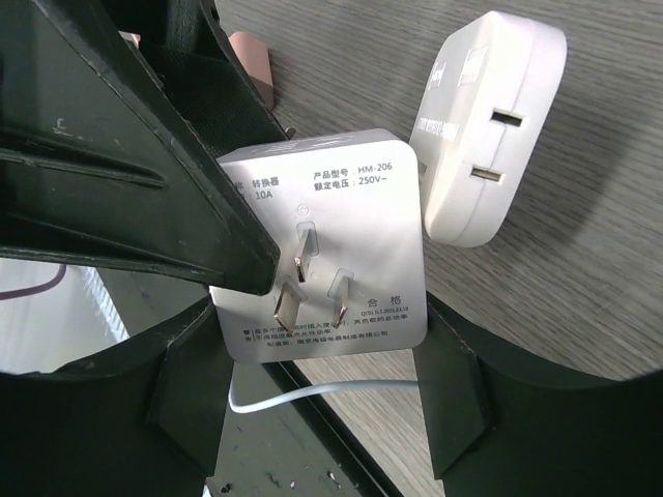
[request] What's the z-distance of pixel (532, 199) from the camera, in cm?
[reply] approx. 15.6cm
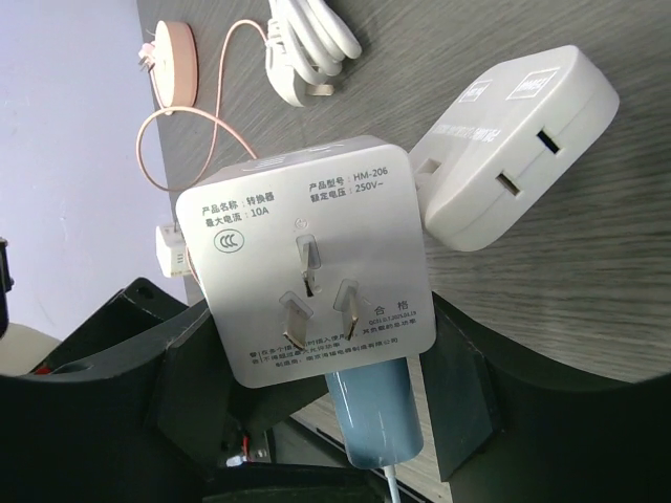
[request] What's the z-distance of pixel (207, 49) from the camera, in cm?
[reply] approx. 45.5cm
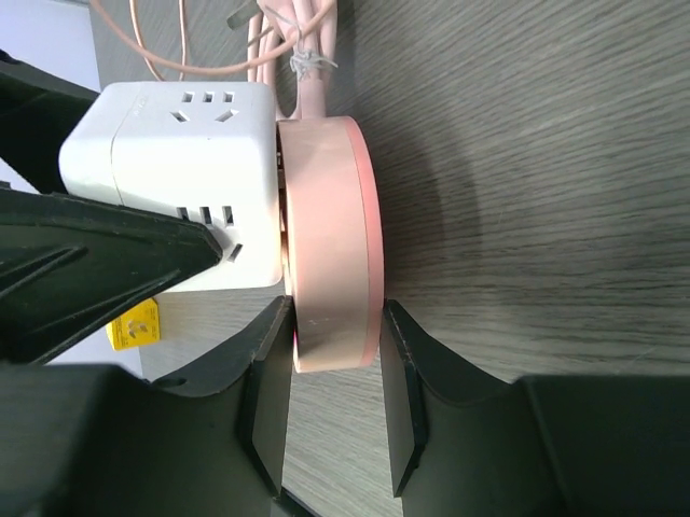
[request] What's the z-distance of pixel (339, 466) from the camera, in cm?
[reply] approx. 24.9cm
